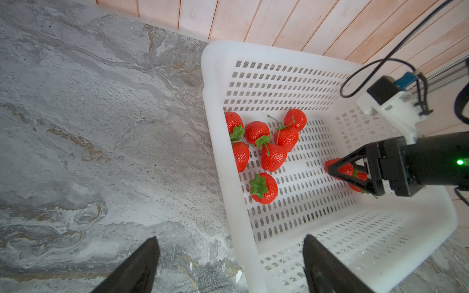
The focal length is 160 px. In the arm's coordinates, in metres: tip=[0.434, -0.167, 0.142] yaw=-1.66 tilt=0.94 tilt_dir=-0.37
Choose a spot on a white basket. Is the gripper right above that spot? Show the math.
White basket: pixel (383, 234)
Where the gripper would land: (194, 235)
Gap right in the image ≈ 0.235 m
Gap up in the image ≈ -0.002 m
Image right, in the arm's axes = (cos(yaw), sin(yaw)) = (cos(-1.66), sin(-1.66)) = (-0.089, -0.996)
Image up, in the arm's axes = (-sin(yaw), cos(yaw)) = (0.996, -0.089)
Move = gap right × image right + gap up × image up = 0.235 × (-0.089, -0.996) + (-0.002) × (0.996, -0.089) = (-0.023, -0.234) m
Target = tip + move = (0.434, -0.167) + (-0.023, -0.234) = (0.411, -0.401) m
Length of the move = √((-0.023)² + (-0.234)²) = 0.235 m
Lined up (within 0.02 m)? 0.235 ≥ 0.02, so no
